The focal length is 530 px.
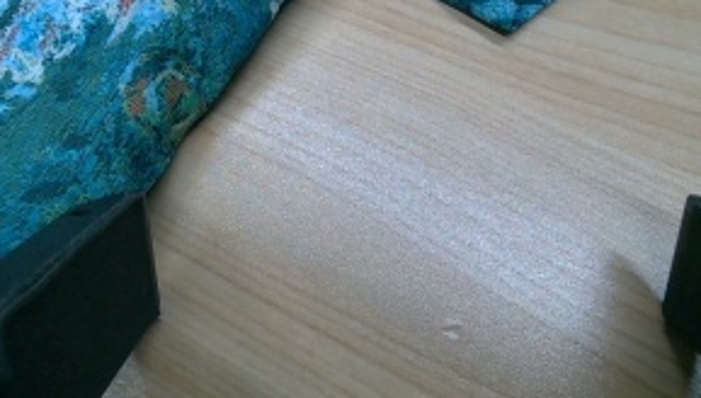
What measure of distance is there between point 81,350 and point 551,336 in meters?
0.074

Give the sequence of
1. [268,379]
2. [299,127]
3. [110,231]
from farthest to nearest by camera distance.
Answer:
[299,127] → [268,379] → [110,231]

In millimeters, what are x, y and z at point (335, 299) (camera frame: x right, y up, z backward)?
(-3, -18, -97)

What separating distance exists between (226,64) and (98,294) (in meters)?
0.058

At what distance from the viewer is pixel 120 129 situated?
0.098m

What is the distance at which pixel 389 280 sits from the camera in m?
0.098

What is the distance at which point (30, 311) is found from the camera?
57 mm

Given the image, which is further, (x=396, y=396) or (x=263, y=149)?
(x=263, y=149)

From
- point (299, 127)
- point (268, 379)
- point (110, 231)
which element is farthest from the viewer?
point (299, 127)

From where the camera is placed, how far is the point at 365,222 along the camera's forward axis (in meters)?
0.103

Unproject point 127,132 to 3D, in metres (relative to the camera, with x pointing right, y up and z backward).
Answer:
(-0.041, 0.012, -0.098)

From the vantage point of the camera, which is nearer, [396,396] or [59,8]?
[396,396]

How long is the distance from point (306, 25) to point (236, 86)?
0.92 inches

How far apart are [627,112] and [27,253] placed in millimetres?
113

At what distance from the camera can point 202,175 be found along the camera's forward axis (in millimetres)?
108

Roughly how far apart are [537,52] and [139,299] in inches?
3.86

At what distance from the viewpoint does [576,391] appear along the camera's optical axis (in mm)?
89

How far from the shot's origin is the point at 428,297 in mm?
97

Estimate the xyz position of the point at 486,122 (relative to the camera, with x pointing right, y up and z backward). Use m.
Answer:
(0.029, 0.016, -0.112)

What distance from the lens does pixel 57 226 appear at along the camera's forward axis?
2.76 inches

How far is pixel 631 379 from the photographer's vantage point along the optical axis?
0.090 metres

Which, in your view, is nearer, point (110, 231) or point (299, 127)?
point (110, 231)

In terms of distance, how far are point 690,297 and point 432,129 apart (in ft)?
0.183
